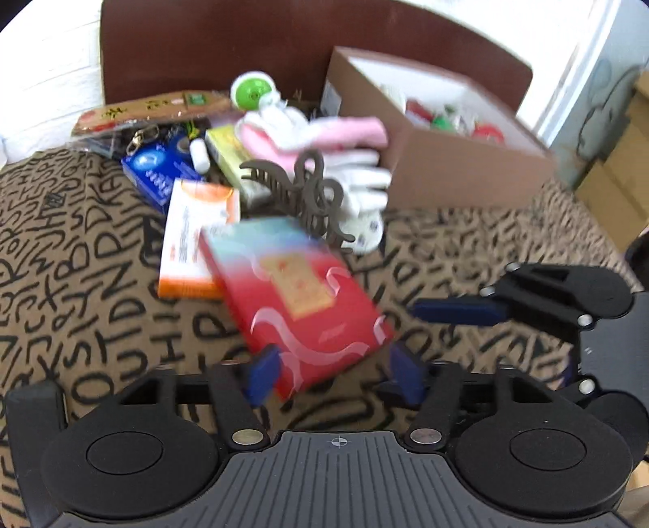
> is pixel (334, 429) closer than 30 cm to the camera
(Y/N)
Y.
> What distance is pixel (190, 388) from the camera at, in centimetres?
Roughly 8.6 cm.
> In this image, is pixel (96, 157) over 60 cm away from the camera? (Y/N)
N.
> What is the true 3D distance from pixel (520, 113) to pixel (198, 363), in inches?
About 37.2 in apart.
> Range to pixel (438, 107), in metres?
Roughly 0.475 m from the viewpoint.
